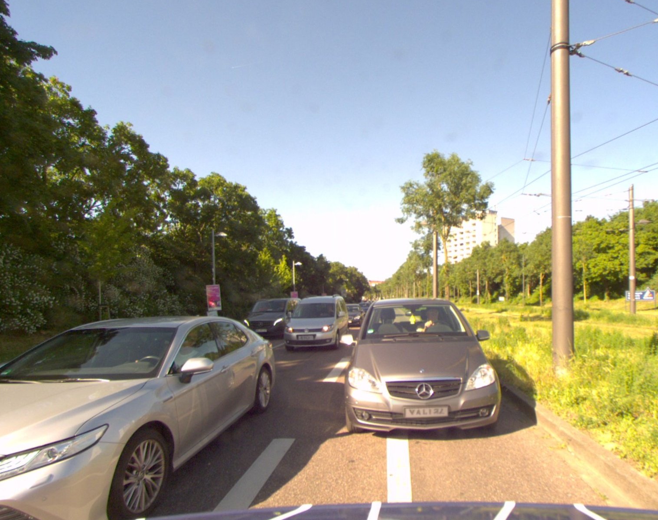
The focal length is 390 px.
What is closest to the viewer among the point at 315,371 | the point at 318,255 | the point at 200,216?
the point at 315,371

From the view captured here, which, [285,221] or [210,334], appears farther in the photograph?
[285,221]

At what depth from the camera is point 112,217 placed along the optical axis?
74.9ft

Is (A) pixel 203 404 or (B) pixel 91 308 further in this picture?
(B) pixel 91 308

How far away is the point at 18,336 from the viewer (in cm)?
1634

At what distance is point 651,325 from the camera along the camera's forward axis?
16.0m

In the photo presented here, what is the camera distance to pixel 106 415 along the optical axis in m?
2.95

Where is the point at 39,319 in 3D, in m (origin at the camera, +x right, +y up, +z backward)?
(-10.84, -2.35, -16.37)

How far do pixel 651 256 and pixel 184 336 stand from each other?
5421cm

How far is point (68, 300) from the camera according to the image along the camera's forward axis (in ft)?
66.7

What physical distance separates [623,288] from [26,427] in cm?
5826

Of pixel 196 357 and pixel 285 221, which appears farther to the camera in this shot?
pixel 285 221

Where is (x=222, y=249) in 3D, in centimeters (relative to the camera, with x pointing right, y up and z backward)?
(-900, 73, -3651)

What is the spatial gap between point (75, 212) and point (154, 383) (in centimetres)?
2196

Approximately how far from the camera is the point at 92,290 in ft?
72.7

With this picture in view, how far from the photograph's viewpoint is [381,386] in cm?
407

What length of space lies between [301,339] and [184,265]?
2024cm

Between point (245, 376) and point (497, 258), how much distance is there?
162 feet

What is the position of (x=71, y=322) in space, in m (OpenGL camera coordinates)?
(-11.06, -2.84, -18.62)

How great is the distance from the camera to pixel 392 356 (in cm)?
452

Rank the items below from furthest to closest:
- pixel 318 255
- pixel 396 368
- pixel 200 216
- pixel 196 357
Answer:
pixel 318 255 > pixel 200 216 > pixel 196 357 > pixel 396 368

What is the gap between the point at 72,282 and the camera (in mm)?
21386

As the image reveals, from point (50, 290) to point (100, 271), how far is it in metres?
2.04
